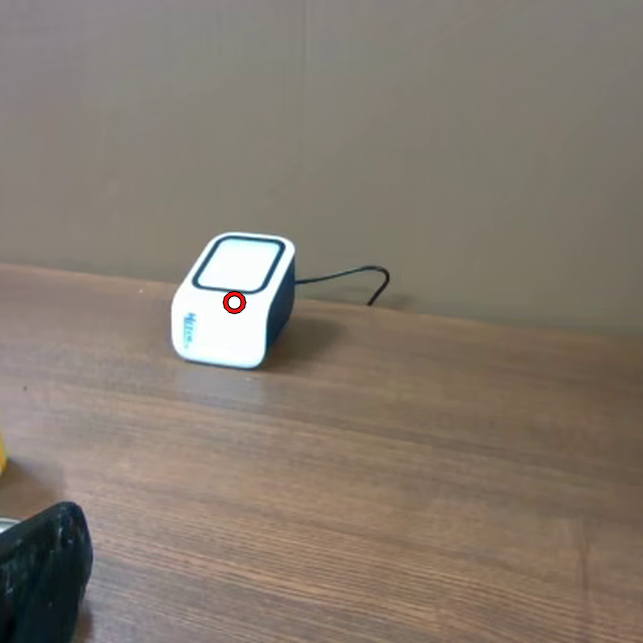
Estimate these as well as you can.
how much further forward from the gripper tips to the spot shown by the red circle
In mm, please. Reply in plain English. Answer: The spot shown by the red circle lies ahead of the gripper tips, along the gripper axis, by 394 millimetres.
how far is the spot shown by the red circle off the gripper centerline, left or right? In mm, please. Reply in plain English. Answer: Relative to the jaws, the side-to-side position of the spot shown by the red circle is 120 millimetres left.
